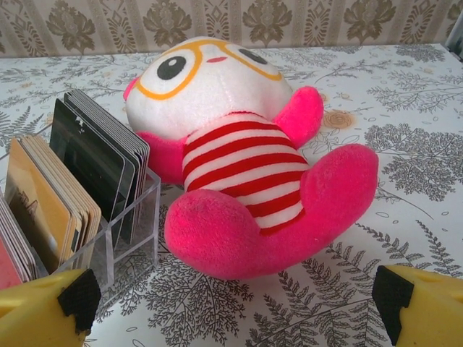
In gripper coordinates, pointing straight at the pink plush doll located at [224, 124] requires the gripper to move up.
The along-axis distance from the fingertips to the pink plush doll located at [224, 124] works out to 0.091 m.
